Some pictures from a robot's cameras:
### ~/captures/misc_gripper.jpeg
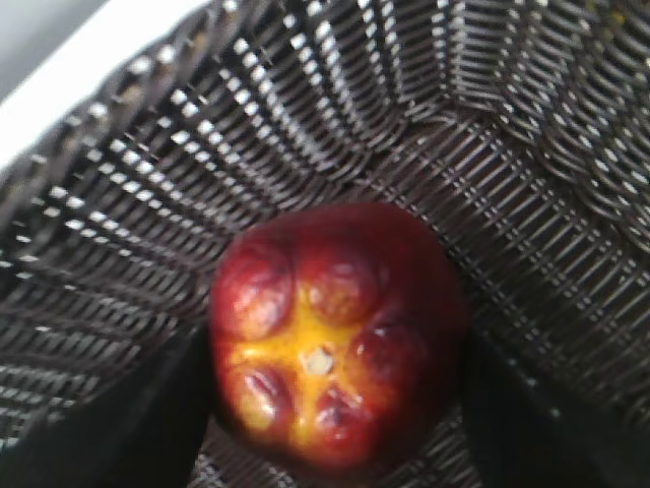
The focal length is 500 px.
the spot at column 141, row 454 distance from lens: 8.7 cm.
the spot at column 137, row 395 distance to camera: 9.3 cm.
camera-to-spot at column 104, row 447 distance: 8.4 cm.
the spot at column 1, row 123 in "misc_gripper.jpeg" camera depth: 24.6 cm.
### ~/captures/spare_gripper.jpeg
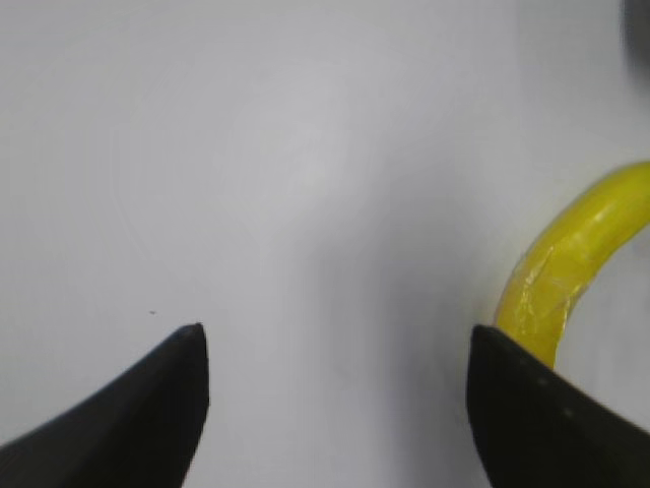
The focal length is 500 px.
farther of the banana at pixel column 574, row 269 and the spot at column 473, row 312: The spot at column 473, row 312.
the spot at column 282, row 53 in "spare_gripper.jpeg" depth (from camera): 31.9 cm.
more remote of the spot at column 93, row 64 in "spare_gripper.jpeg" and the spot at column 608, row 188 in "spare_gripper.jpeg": The spot at column 93, row 64 in "spare_gripper.jpeg".
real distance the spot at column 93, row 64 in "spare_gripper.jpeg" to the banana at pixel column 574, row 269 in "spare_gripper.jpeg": 32.6 cm.
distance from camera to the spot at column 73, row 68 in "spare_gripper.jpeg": 33.8 cm.
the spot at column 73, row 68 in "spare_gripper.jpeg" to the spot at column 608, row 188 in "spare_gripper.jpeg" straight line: 34.3 cm.
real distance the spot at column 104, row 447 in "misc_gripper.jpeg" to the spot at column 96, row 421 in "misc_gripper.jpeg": 0.5 cm.
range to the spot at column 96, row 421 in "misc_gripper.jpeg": 8.6 cm.
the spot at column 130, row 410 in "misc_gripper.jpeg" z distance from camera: 9.0 cm.
